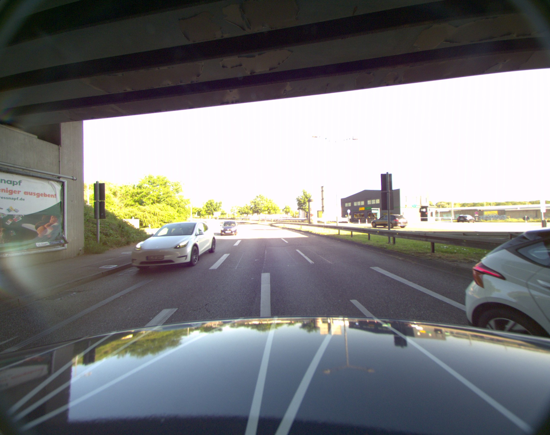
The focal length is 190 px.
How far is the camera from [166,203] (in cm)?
5392

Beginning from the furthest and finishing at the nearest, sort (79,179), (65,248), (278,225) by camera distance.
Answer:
(278,225)
(79,179)
(65,248)

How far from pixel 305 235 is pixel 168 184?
5892cm

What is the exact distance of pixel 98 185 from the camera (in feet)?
31.7

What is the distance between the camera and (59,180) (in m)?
6.95

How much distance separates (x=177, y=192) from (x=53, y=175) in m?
55.4

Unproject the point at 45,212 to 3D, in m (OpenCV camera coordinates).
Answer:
(-8.32, -0.24, 6.97)

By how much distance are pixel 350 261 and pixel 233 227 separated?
15761 mm

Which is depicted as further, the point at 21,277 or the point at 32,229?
the point at 32,229

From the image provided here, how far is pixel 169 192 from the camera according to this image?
5461 cm

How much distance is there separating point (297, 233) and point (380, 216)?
3359 centimetres

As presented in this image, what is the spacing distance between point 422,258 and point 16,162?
1385 cm

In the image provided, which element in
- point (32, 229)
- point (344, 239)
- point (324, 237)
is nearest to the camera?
point (32, 229)

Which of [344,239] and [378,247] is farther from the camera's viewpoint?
[344,239]

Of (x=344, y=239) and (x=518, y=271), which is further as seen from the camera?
(x=344, y=239)

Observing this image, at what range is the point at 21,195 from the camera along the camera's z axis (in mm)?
6345

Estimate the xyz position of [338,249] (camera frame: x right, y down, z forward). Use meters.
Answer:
(3.19, 1.52, 9.83)

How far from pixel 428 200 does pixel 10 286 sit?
58868mm

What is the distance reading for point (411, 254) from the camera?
716 cm

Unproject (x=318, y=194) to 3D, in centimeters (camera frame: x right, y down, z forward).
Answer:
(524, -309, 2407)

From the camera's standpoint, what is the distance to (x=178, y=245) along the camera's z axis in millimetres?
6584

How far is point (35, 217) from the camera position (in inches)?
263

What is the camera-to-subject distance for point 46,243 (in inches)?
273
